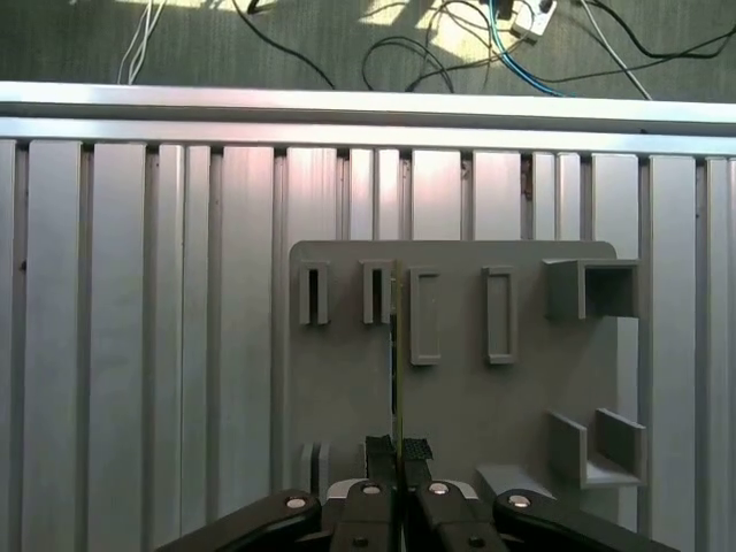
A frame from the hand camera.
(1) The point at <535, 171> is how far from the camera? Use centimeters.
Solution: 29.5 cm
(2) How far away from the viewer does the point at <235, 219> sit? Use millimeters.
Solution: 285 mm
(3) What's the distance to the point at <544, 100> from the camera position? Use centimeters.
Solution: 29.5 cm
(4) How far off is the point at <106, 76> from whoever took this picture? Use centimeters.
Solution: 110.7 cm
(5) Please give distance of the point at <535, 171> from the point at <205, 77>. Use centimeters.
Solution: 105.9 cm
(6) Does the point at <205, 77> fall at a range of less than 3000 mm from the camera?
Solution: Yes
